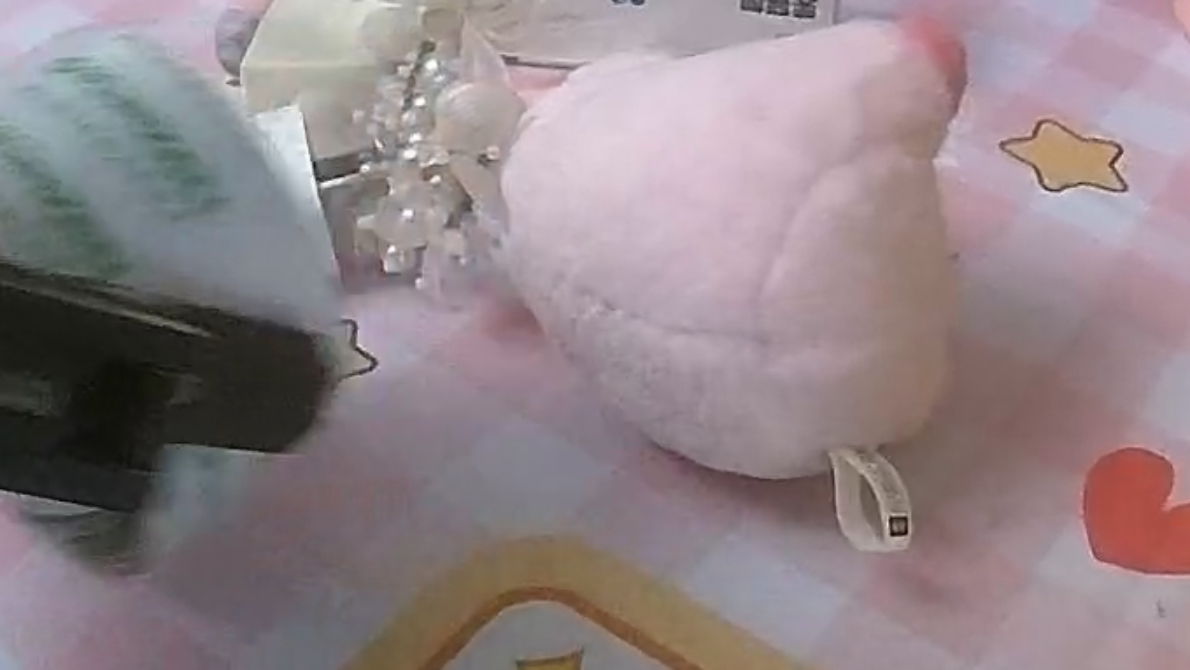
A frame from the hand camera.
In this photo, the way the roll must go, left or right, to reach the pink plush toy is right.
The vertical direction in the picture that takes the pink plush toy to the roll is up.
